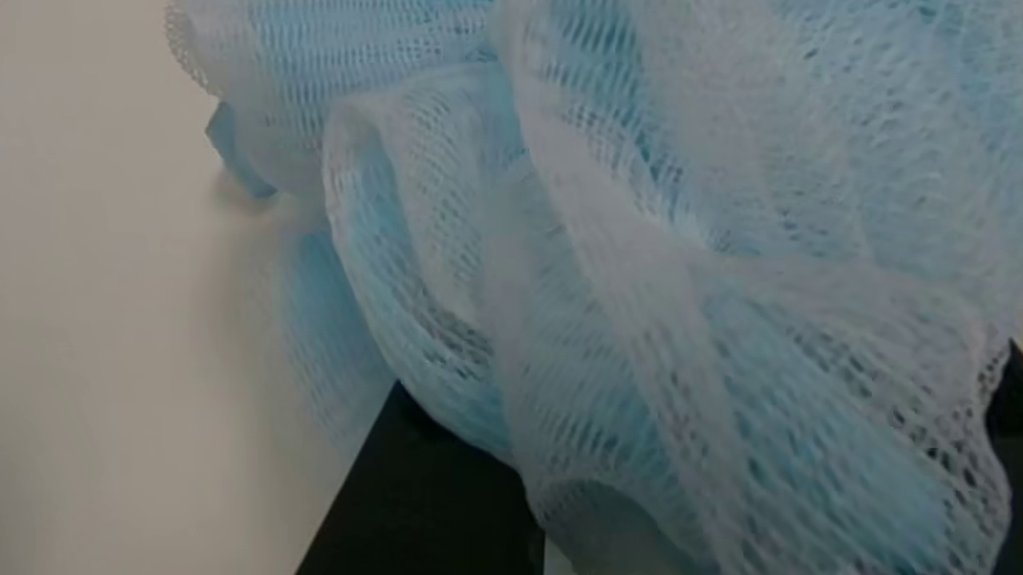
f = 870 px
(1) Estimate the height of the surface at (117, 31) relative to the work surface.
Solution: 0 millimeters.
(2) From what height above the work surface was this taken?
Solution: 170 millimeters.
